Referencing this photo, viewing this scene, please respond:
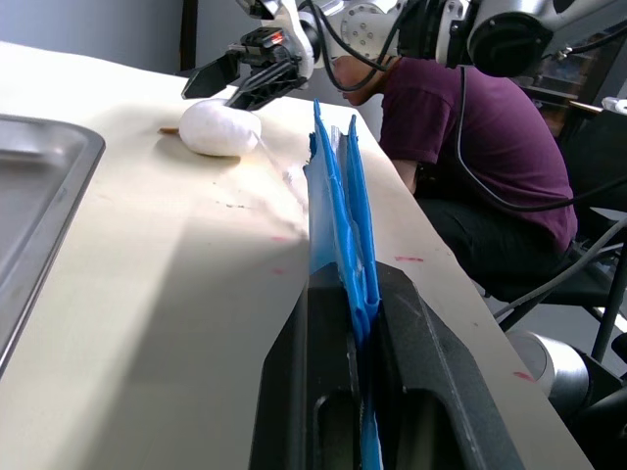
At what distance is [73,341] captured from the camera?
0.148 metres

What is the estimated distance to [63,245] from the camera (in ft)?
0.651

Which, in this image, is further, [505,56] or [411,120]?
[411,120]

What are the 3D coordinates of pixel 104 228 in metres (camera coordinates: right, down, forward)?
(-0.121, -0.005, 0.218)

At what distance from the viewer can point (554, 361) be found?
1.127ft

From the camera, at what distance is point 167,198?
26.0 centimetres

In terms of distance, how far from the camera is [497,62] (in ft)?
1.042

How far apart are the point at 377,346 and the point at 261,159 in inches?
11.86

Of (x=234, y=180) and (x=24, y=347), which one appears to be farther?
(x=234, y=180)

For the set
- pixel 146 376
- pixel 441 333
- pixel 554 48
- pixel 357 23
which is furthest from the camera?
pixel 357 23

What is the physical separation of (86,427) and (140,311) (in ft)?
0.177

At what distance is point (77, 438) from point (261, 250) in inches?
5.05

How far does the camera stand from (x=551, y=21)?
287 mm

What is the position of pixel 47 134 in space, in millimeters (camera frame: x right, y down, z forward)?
(-196, -74, 276)

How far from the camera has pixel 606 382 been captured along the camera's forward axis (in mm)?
346

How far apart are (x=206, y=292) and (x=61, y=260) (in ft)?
0.246

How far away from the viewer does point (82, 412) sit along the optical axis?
12.5cm

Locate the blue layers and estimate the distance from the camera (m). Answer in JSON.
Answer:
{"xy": [337, 211], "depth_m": 0.087}
